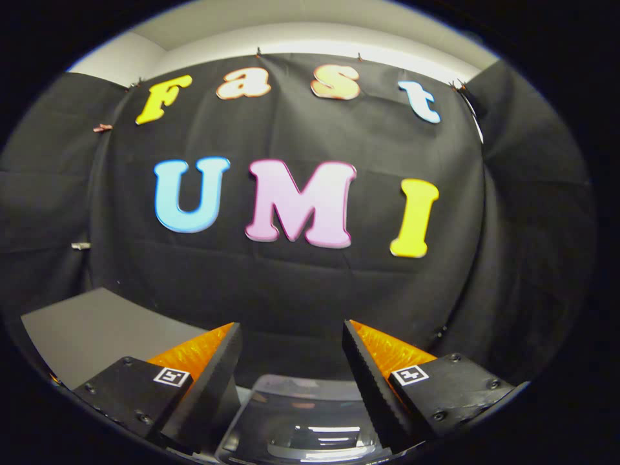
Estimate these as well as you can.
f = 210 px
Under 39 inches from the camera, the spot at pixel [278, 262]?
yes
the depth at the spot at pixel [330, 116]? Report lengths in inches.
approx. 25.8 inches
Does the spot at pixel [425, 268] lie beyond 10 inches of the camera?
yes
